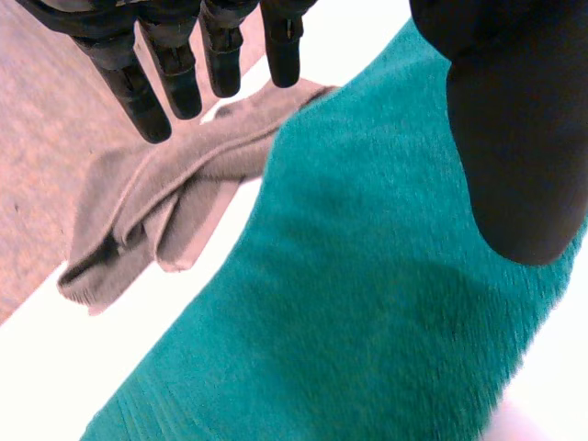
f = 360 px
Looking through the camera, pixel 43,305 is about 450 mm away.
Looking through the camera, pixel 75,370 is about 300 mm away.
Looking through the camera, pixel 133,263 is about 347 mm away.
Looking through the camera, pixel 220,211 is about 337 mm away.
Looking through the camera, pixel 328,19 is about 601 mm away.
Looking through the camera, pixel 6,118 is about 482 mm away.
